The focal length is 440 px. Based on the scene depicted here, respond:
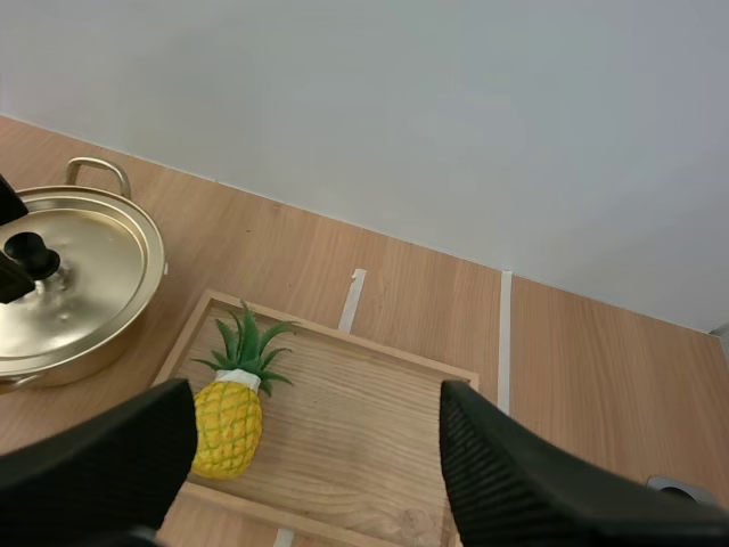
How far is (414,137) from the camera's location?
15.66 inches

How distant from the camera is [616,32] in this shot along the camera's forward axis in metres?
0.30

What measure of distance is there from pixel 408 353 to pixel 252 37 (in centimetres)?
29.7

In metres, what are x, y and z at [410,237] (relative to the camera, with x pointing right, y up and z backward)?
(0.049, 0.046, -0.502)

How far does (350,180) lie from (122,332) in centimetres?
25.5

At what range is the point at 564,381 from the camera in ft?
1.45

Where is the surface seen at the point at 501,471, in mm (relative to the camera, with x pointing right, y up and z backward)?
(23, -33, -75)

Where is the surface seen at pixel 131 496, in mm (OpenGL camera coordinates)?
(-46, -43, -86)

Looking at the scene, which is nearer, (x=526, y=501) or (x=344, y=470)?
(x=526, y=501)

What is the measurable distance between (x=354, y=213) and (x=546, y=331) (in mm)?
244

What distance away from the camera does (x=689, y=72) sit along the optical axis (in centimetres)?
30.6

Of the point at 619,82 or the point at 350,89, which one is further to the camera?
the point at 350,89

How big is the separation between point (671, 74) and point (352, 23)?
23.3cm

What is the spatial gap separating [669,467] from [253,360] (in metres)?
0.40

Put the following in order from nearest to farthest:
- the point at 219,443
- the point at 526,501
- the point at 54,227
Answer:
the point at 526,501 → the point at 219,443 → the point at 54,227

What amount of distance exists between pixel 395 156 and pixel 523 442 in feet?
1.22

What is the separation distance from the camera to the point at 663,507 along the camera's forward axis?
0.06 m

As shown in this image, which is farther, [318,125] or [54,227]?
[318,125]

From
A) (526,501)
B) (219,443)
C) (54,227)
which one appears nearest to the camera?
(526,501)

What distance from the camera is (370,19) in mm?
325

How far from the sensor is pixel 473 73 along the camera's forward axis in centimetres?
34.0

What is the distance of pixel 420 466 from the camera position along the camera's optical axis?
14.13 inches

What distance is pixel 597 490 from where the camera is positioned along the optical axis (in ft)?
0.20
